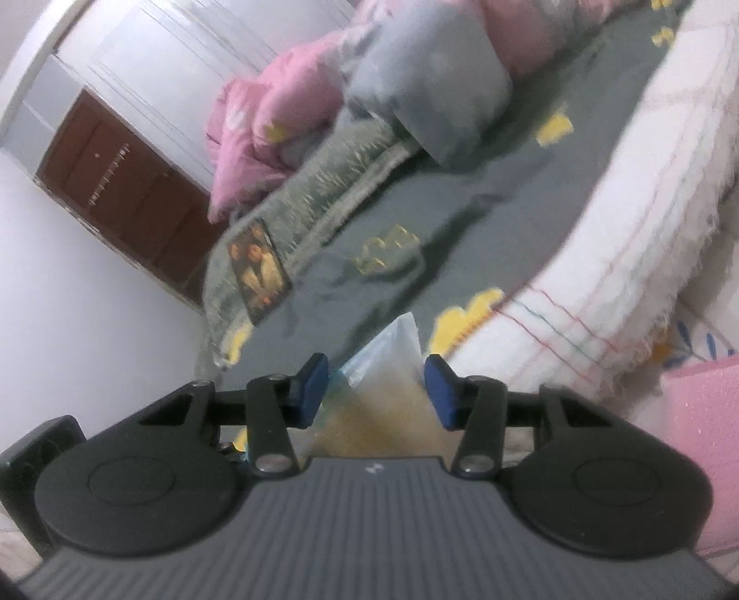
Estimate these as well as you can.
Query: So how far away from us is pixel column 252, row 186 in this picture?
Result: It's roughly 32.8 in from the lens.
Query: How far apart are pixel column 653, row 251 and pixel column 418, row 122 in real space, point to point?
Result: I get 11.4 in.
Query: How far does pixel column 653, row 251 lie from the point of view of this shot?
Result: Close to 6.0 in.
Query: Please identify which of pixel column 492, row 109 and pixel column 162, row 79 is nearest the camera.
Result: Pixel column 492, row 109 is nearer the lens.
Query: Identify the one closer to the camera: pixel column 418, row 122 or pixel column 316, row 249.
Result: Looks like pixel column 418, row 122.
Query: What's the camera's distance to pixel column 127, row 173?
Result: About 76.8 in from the camera.
